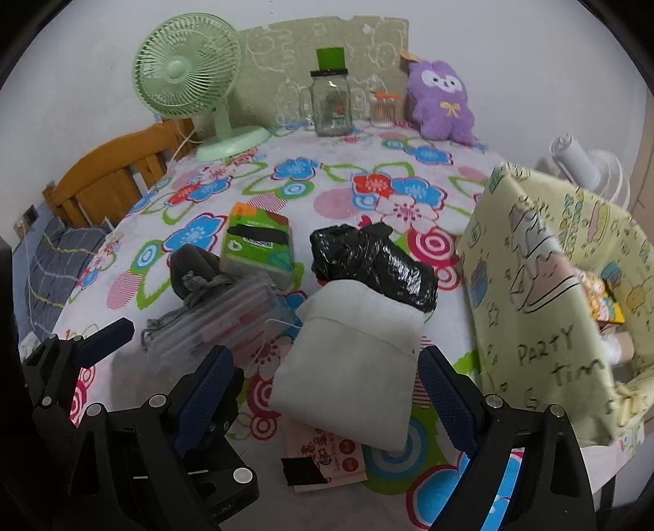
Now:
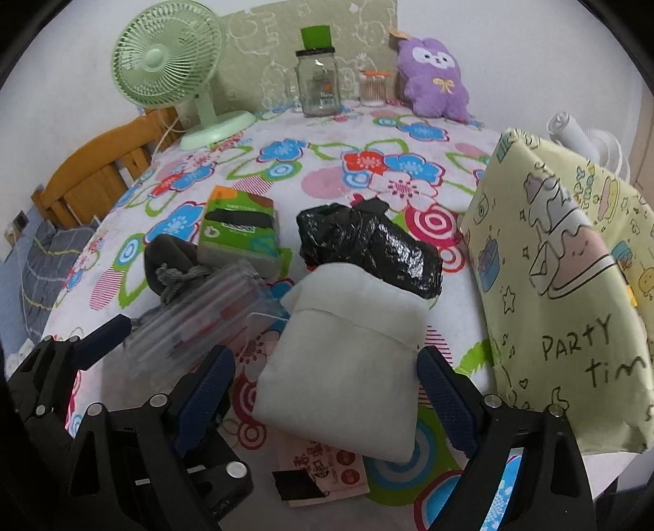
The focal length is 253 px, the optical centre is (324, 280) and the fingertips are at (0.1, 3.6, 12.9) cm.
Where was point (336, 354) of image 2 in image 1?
[342, 356]
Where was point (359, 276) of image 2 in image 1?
[364, 291]
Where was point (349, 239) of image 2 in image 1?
[357, 258]
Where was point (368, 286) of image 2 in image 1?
[371, 300]
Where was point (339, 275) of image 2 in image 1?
[346, 290]
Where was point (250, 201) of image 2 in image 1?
[268, 218]
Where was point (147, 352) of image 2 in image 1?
[170, 350]
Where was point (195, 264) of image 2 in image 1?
[218, 273]
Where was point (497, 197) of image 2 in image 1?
[488, 225]
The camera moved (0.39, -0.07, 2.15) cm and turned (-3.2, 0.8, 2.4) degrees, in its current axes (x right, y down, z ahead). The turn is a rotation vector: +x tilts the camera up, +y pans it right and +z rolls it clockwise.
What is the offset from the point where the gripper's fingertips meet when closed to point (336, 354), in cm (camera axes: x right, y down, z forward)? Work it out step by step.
In image 1: (342, 356)
Lens distortion: small
Corrected for the turn = (342, 356) rotated by (3.2, -0.8, -2.4) degrees = (341, 340)
Parallax in y = 340 - 354 = -14 px
Pixels from centre = 340 - 280 = 60 px
Depth = (focal length * move down - pixels from centre * move ahead) / parallax = (253 * (-0.07) - 60 * 2.15) / (-14) = (-17.71 - 129) / (-14) = -146.71 / (-14) = 10.5 cm
Right of the camera = (x - centre x) * depth / focal length = (336 - 324) * 10.5 / 253 = 0.5 cm
Down from the camera = (y - centre y) * depth / focal length = (354 - 280) * 10.5 / 253 = 3.1 cm
Offset = (right, down, depth) - fingertips = (0.5, 3.1, 10.5) - (0.1, 3.6, 12.9) = (0.4, -0.5, -2.4) cm
Is that point where the fingertips would close? maybe
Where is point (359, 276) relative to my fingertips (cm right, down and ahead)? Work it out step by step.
In image 1: (364, 291)
Lens distortion: small
Corrected for the turn = (364, 291) rotated by (3.2, -0.8, -2.4) degrees = (360, 275)
Parallax in x = 360 - 359 = 1 px, too small to triangulate
Estimated depth: about 13.0 cm
Right of the camera = (x - centre x) * depth / focal length = (359 - 324) * 13.0 / 253 = 1.8 cm
Down from the camera = (y - centre y) * depth / focal length = (276 - 280) * 13.0 / 253 = -0.2 cm
Offset = (right, down, depth) - fingertips = (1.8, -0.2, 13.0) - (0.1, 3.6, 12.9) = (1.7, -3.8, 0.1) cm
Is that point where the fingertips would close? no
